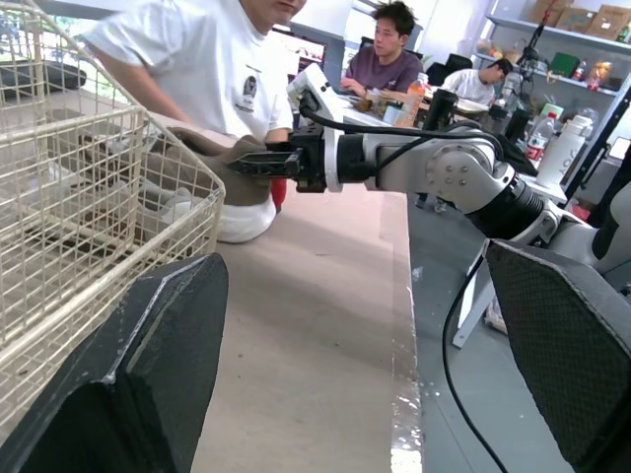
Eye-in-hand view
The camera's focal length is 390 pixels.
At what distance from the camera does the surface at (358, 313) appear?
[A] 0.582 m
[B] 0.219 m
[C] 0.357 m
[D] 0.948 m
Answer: C
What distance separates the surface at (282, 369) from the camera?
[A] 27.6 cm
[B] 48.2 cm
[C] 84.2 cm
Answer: A
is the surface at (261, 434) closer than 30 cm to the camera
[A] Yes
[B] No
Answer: A
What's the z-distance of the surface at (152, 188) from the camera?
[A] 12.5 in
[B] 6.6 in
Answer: A
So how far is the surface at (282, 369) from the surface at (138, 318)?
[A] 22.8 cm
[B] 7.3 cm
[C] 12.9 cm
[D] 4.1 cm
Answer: A
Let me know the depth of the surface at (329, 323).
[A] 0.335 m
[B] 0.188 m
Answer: A
